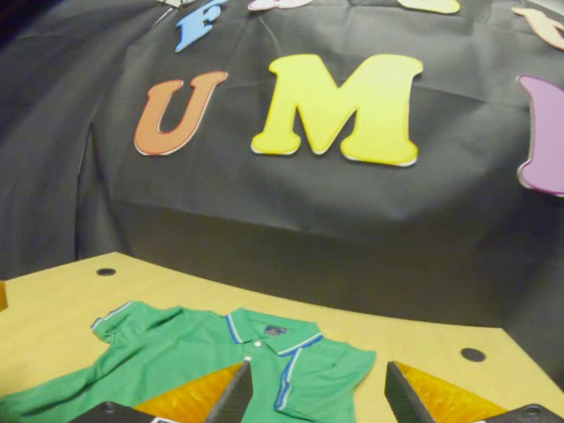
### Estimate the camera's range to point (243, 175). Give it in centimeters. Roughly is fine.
~60 centimeters

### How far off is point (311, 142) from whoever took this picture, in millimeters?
~550 millimeters

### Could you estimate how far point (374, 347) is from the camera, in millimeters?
~389 millimeters

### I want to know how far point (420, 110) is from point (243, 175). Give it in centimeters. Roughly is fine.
~41 centimeters

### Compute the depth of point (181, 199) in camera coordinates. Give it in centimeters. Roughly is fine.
~65 centimeters

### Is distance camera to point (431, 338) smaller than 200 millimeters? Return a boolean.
false

